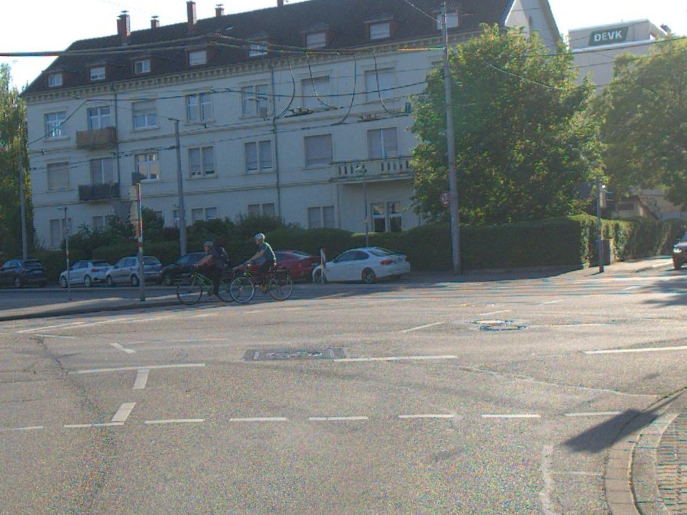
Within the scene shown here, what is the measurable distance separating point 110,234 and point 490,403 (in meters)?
60.5

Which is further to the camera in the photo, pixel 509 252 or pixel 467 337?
pixel 509 252

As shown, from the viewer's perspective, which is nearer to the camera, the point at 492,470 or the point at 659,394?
the point at 492,470

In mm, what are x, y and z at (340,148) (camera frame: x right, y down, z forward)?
(-199, -6526, 69762)

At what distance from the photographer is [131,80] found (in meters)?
75.8

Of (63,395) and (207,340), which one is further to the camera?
(207,340)

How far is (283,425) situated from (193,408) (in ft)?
4.32

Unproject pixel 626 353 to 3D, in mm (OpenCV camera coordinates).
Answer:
(3330, 1084, 13328)

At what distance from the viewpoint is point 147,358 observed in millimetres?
13972

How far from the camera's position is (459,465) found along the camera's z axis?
7532 mm

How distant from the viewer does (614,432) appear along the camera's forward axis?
859 cm

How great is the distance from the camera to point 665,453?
305 inches

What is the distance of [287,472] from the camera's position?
7.33m

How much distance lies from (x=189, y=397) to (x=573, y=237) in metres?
35.3

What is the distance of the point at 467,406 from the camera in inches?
386

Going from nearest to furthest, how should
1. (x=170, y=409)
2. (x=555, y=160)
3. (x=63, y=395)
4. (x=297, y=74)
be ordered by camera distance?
(x=170, y=409), (x=63, y=395), (x=555, y=160), (x=297, y=74)

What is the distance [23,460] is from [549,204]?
4242cm

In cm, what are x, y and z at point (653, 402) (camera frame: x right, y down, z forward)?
(270, 121, 988)

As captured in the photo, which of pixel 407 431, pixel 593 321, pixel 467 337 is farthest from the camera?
pixel 593 321

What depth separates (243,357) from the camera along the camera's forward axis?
13.7 metres

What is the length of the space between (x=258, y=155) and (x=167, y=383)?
6125 centimetres

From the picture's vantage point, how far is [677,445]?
7996 mm

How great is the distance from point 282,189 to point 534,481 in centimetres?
6493
